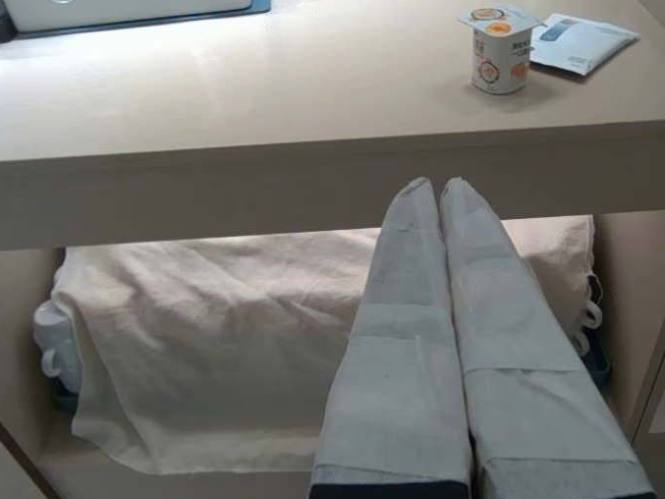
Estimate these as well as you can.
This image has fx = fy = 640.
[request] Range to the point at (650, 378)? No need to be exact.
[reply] 30 in
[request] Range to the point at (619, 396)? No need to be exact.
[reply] 33 in
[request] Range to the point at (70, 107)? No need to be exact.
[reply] 25 in
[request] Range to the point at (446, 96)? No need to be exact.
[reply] 23 in
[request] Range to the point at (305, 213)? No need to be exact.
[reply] 23 in
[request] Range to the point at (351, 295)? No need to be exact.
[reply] 33 in
